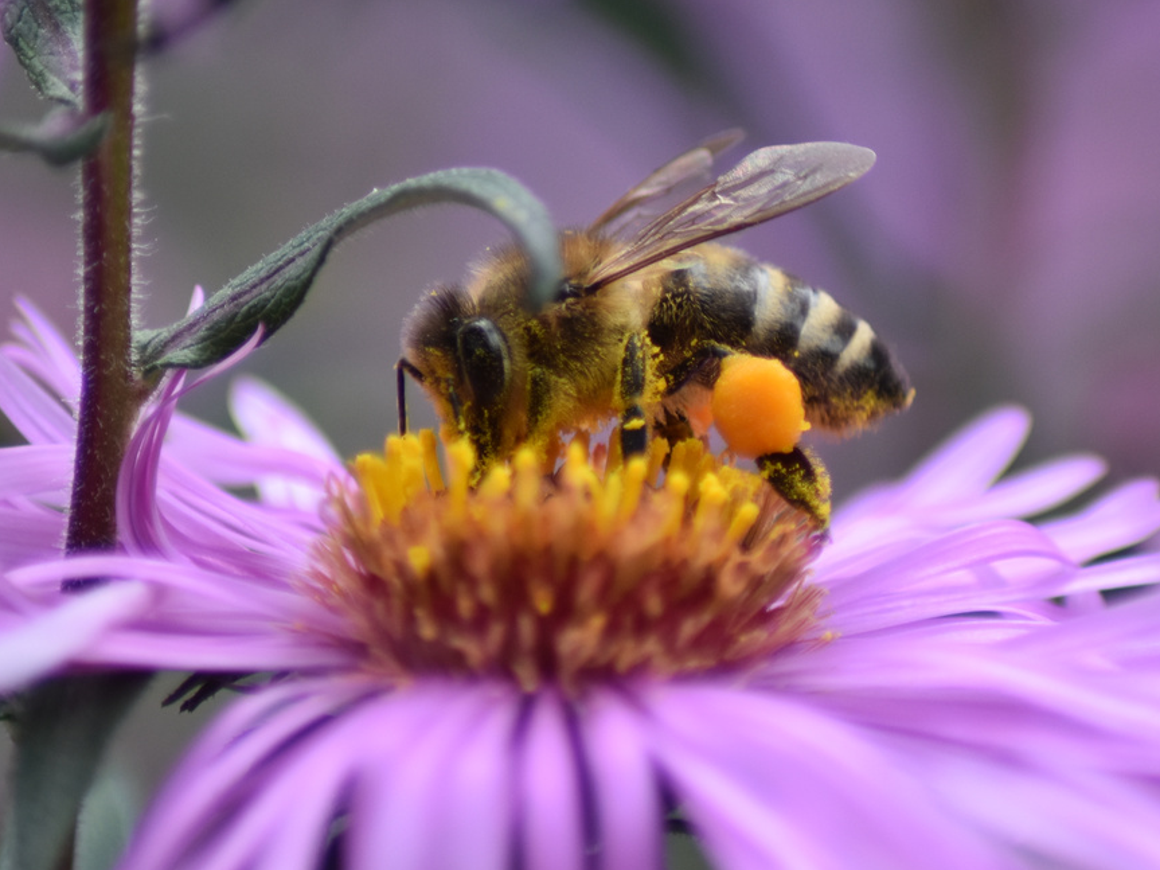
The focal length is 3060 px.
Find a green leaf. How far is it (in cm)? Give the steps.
Location: (315, 245)
Edges: (136, 340), (532, 192)
Size in the image = sqrt((532 - 136)^2 + (340 - 192)^2) = 423 px
True size: about 1.0 cm
Distance = focal length * true size / size in the image = 3060 * 1.0 / 423 = 7.2 cm
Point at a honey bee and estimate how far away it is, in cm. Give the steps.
Location: (661, 328)
Edges: (399, 363), (866, 324)
Size in the image = sqrt((866 - 399)^2 + (363 - 324)^2) = 469 px
True size: about 1.5 cm
Distance = focal length * true size / size in the image = 3060 * 1.5 / 469 = 9.8 cm
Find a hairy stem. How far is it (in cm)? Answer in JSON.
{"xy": [108, 249], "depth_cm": 7.4}
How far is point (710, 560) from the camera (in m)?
0.09
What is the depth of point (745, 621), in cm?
8.4
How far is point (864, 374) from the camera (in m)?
0.10
